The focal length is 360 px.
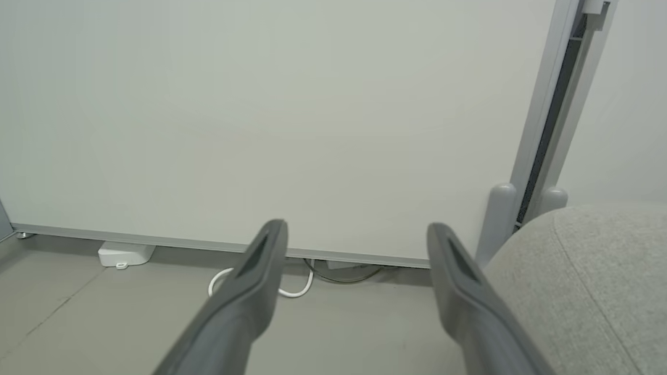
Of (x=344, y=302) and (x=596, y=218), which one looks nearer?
(x=596, y=218)

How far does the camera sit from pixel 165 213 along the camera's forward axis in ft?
2.242

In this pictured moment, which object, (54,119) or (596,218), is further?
(54,119)

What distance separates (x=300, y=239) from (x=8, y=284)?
0.579 metres

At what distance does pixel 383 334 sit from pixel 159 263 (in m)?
0.492

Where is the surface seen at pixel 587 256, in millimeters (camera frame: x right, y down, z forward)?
(168, 46, 218)

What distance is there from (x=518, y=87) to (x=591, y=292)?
38.3cm

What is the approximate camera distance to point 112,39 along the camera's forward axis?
21.89 inches

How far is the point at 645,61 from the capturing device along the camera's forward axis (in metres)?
0.451

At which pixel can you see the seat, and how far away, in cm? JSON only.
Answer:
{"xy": [660, 318], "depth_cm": 15.8}

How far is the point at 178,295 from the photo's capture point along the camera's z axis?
2.206ft

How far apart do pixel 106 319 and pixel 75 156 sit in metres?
0.293

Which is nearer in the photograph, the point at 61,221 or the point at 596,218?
the point at 596,218

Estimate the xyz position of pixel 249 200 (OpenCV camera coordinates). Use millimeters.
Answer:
(-151, 25, 645)

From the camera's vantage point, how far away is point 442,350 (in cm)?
55.5

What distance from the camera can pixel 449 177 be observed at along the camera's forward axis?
0.570 meters

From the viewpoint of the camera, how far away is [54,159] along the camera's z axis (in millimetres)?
667

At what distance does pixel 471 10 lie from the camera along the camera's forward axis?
46.7 centimetres
